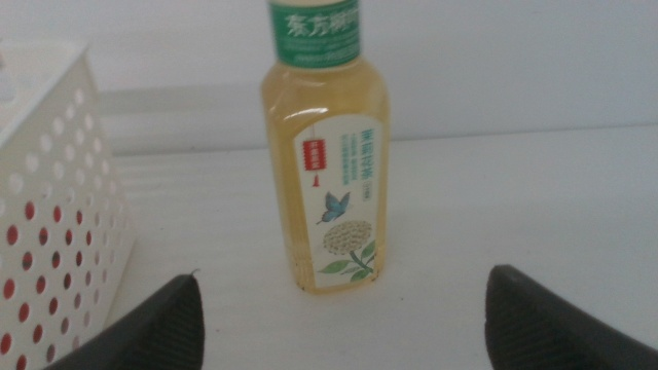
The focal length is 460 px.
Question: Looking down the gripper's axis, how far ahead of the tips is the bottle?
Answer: 11.6 cm.

